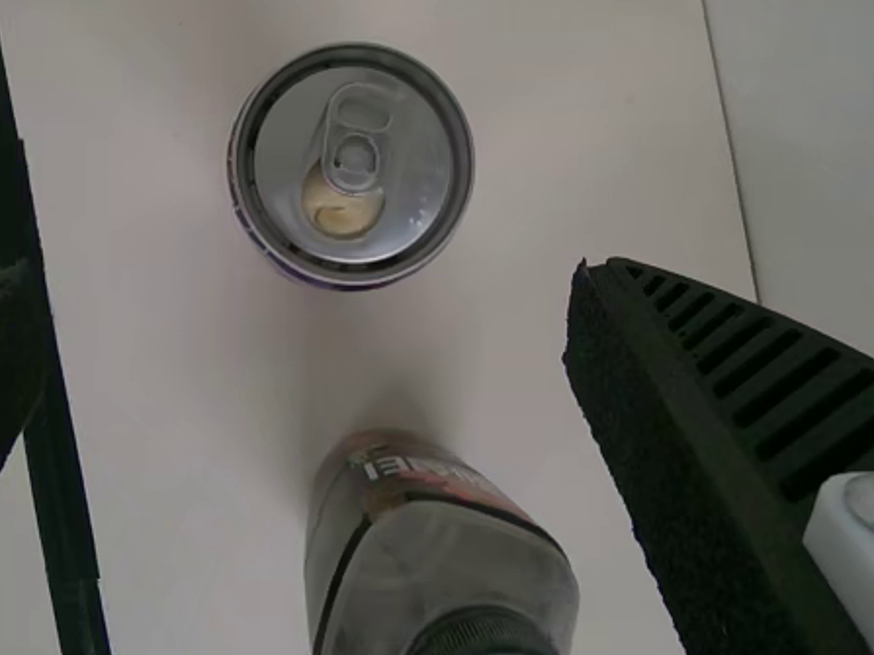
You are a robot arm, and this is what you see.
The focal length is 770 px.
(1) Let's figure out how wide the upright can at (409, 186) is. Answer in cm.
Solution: 6
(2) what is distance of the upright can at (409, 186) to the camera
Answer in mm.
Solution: 173
